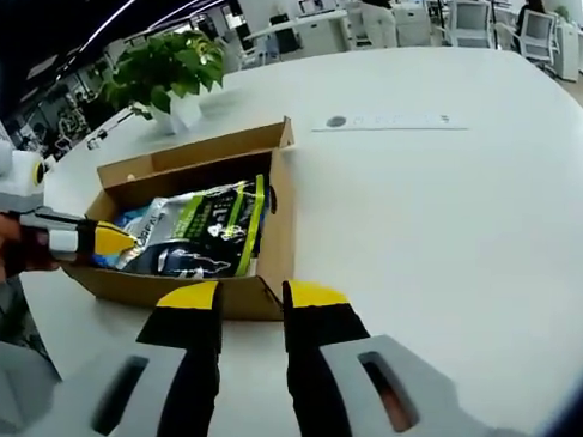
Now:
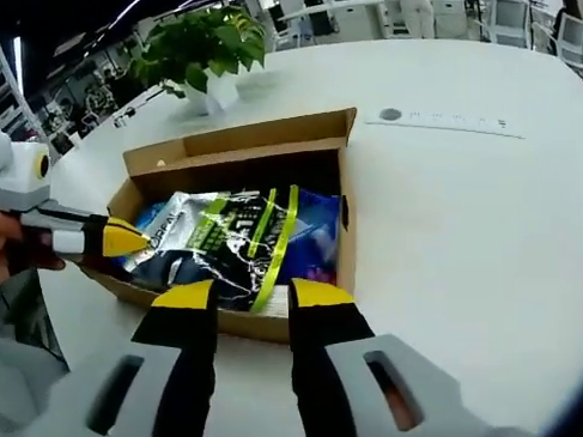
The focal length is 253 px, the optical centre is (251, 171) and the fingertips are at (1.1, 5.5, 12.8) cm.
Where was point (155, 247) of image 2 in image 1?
[141, 245]
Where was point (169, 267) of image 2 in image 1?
[156, 259]
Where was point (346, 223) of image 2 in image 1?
[278, 209]
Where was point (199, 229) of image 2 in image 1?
[180, 222]
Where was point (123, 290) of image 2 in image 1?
[109, 286]
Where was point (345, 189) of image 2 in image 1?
[274, 184]
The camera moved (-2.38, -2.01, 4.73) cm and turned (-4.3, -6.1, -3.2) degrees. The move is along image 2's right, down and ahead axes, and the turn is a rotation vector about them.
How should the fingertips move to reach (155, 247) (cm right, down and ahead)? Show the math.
Same point in image 1: (141, 245)
Lens distortion: too large to triangulate
Depth ~ 22.6 cm
Right of the camera ~ -9.4 cm
Down from the camera ~ 7.4 cm
From the fingertips = (right, down, depth) - fingertips = (-9.4, 7.4, 22.6) - (1.1, 5.5, 12.8) = (-10.5, 1.9, 9.8) cm
Between the fingers? no
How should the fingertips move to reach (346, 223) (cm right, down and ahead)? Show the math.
Same point in image 1: (278, 209)
Lens distortion: too large to triangulate
Depth ~ 17.3 cm
Right of the camera ~ 7.0 cm
Down from the camera ~ 3.8 cm
From the fingertips = (right, down, depth) - fingertips = (7.0, 3.8, 17.3) - (1.1, 5.5, 12.8) = (5.9, -1.7, 4.5) cm
Between the fingers? no
